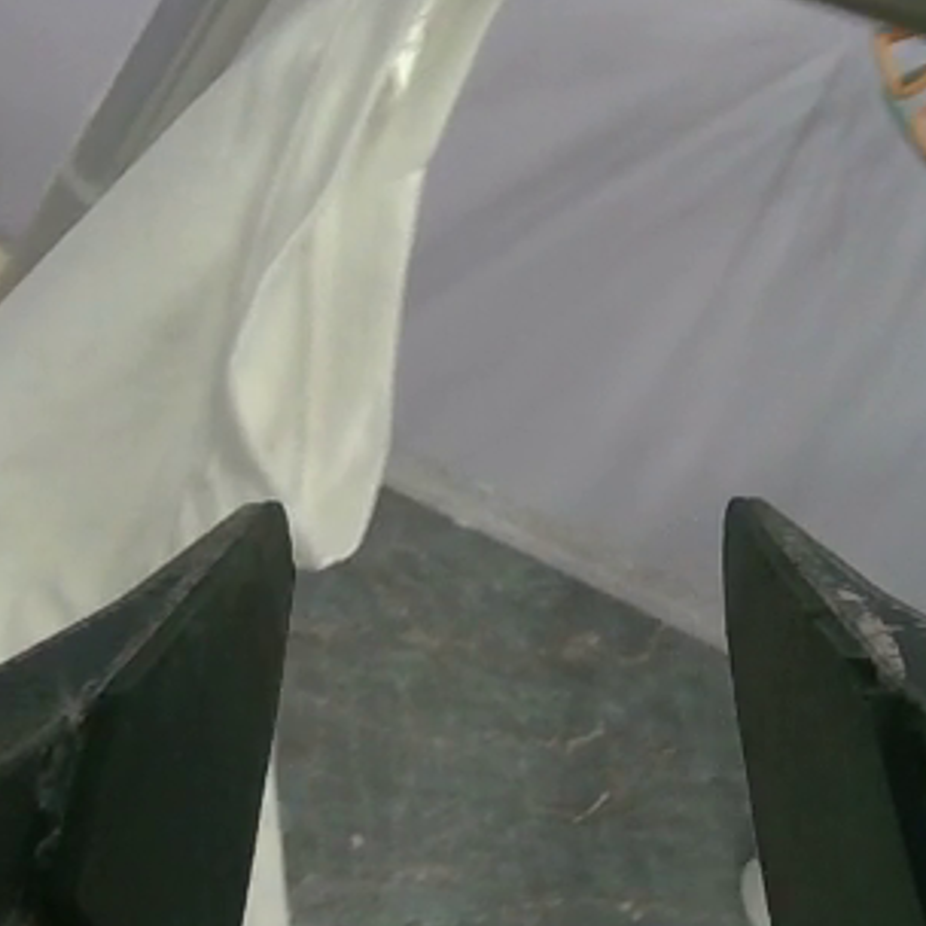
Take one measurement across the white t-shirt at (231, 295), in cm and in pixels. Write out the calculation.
Physical size ≈ 8.3 cm
Edges: (110, 189), (388, 431)
Apparent size = √((388 - 110)² + (431 - 189)²) = 369 px
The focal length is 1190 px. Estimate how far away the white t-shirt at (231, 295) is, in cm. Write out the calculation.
Depth = focal length × physical size / apparent size = 1190 × 8.3 / 369 = 26.8 cm
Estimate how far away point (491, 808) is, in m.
0.600
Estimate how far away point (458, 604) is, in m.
0.679
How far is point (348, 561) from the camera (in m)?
0.648
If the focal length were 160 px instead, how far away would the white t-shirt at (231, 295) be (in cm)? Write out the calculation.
Depth = focal length × physical size / apparent size = 160 × 8.3 / 369 = 3.6 cm
